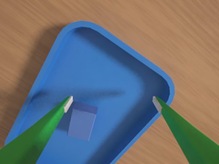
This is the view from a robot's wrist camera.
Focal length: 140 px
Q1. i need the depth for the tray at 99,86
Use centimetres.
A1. Around 14.7 centimetres

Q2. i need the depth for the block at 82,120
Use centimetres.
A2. Around 14.4 centimetres

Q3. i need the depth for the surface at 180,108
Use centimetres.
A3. Around 15.4 centimetres

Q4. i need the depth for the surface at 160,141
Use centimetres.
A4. Around 17.1 centimetres

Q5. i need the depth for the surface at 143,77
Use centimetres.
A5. Around 14.1 centimetres

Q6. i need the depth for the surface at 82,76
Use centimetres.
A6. Around 14.4 centimetres

